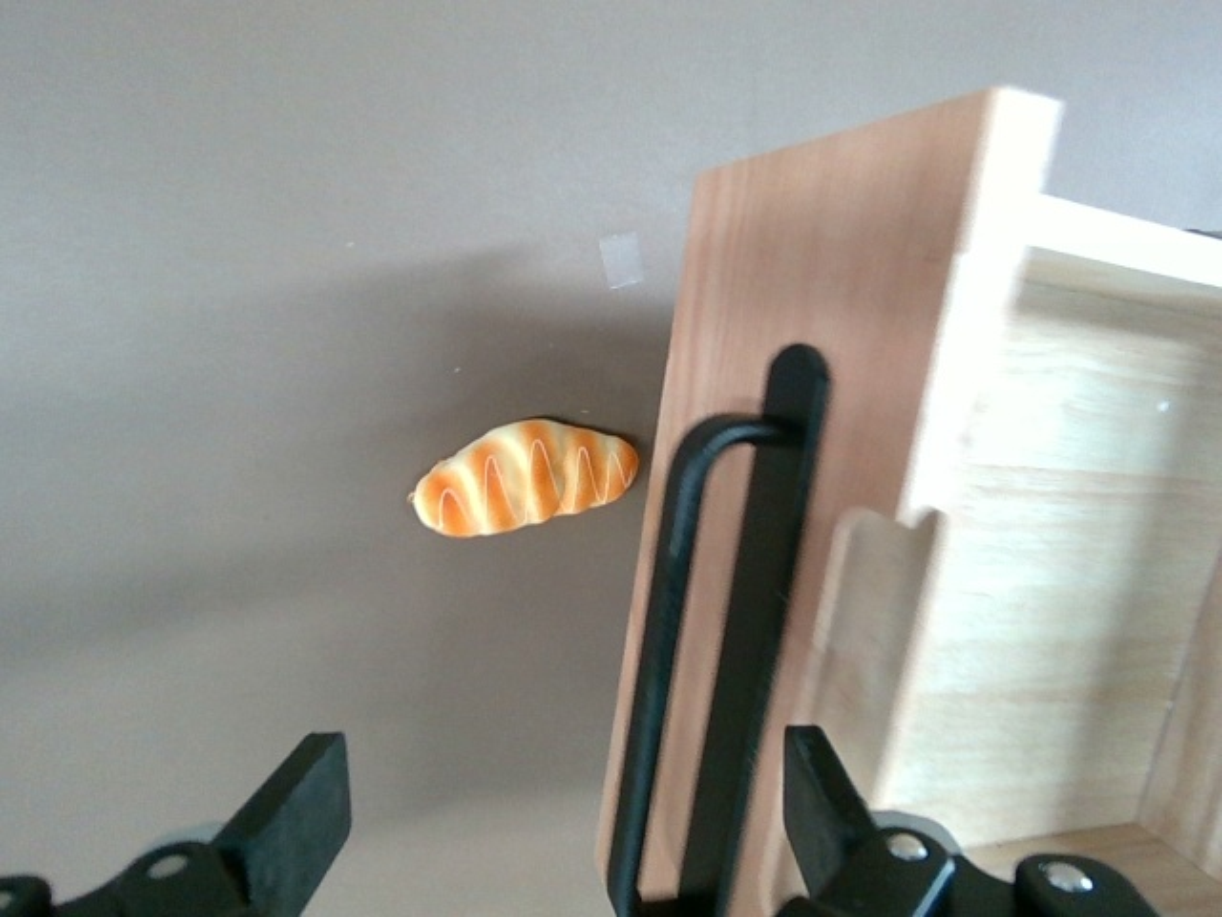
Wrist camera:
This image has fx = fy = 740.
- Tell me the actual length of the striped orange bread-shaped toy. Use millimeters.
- 139 mm
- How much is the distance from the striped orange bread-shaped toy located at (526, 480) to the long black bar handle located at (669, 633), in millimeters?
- 223 mm
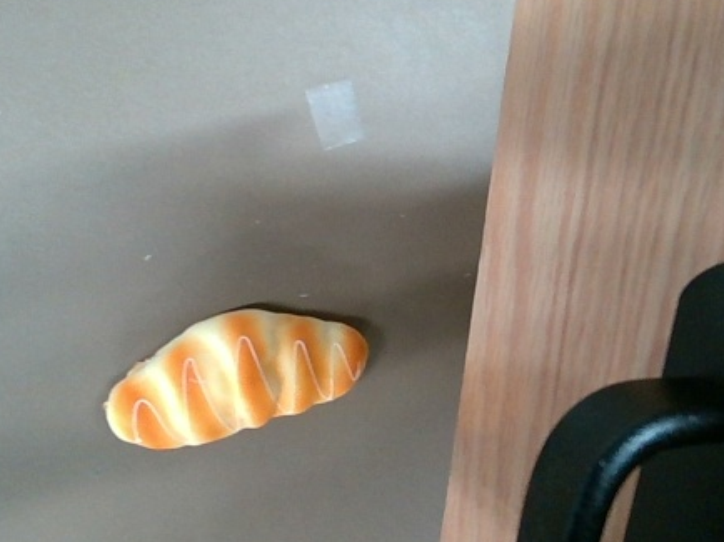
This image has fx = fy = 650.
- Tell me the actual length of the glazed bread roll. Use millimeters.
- 136 mm
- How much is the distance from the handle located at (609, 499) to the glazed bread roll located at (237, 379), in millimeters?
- 236 mm
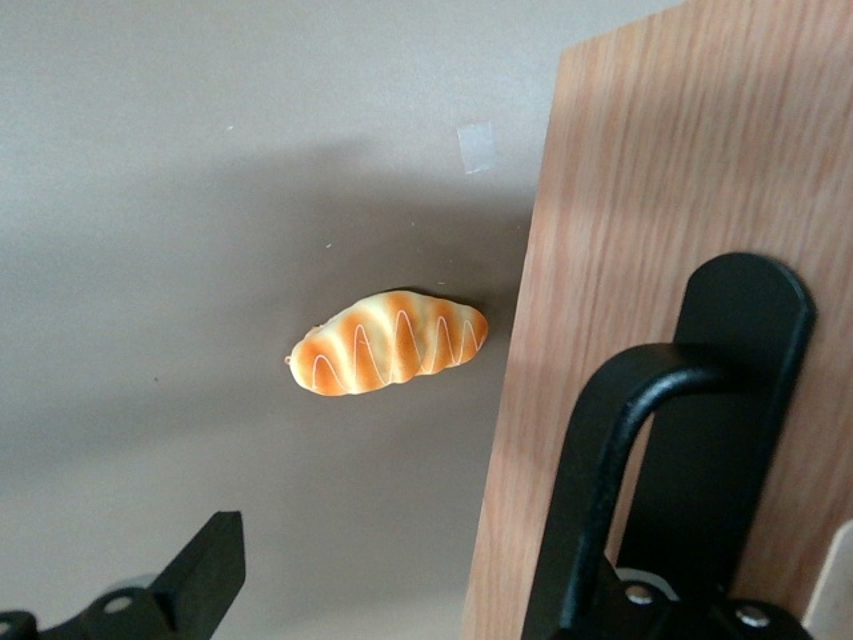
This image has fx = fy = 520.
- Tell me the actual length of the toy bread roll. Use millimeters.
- 133 mm
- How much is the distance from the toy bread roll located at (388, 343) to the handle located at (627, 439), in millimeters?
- 231 mm
